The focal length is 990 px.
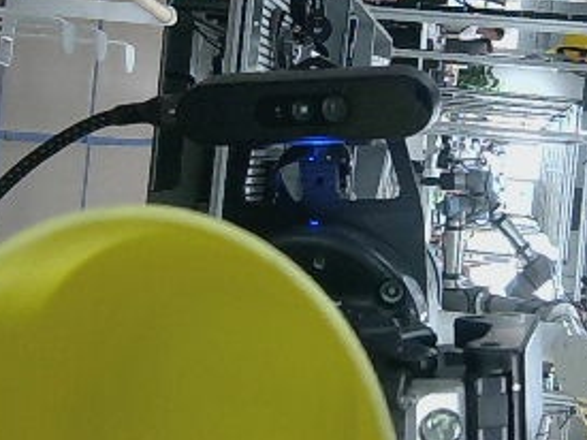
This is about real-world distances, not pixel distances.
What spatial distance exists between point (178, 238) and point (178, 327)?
0.025 metres

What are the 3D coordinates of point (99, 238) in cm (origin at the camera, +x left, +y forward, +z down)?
(3.5, 18.2, 0.3)

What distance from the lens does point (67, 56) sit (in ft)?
3.759

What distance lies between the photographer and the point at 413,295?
0.302 meters

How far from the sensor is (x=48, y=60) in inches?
43.26

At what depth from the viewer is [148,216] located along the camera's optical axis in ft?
0.587

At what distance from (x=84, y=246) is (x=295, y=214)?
0.502 ft

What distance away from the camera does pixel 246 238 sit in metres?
0.180

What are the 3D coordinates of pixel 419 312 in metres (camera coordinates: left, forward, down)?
(-0.038, 0.304, 0.028)

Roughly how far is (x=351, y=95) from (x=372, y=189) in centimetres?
3.5

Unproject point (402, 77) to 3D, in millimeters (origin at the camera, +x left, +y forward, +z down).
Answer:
(-35, 318, -46)

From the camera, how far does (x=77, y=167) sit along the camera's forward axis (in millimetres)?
1216

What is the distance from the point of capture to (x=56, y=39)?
3.638 ft

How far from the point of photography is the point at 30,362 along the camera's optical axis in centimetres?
19.3

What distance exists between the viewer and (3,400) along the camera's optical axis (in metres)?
0.191

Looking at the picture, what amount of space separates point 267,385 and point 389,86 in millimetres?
144

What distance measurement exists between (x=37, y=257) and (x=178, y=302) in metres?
0.033
